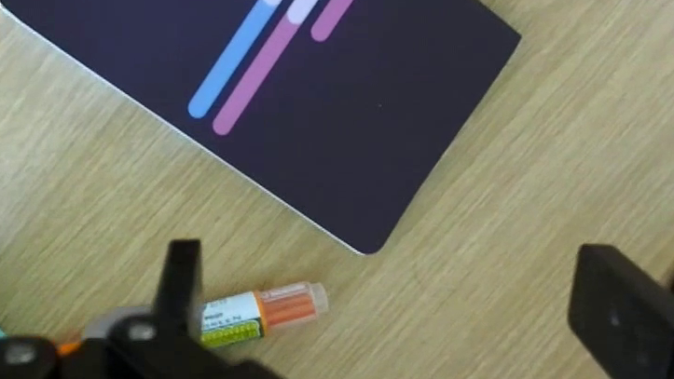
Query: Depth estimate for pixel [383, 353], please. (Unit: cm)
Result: about 35.6 cm
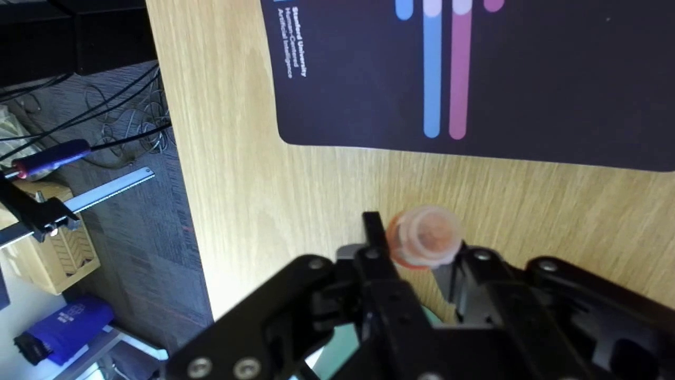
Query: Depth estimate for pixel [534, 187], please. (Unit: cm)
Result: about 21.0 cm
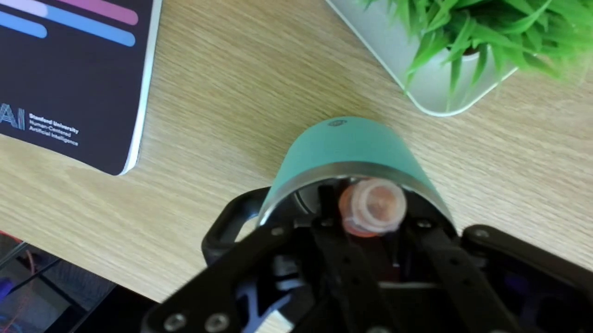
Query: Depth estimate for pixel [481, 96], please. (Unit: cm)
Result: about 20.3 cm
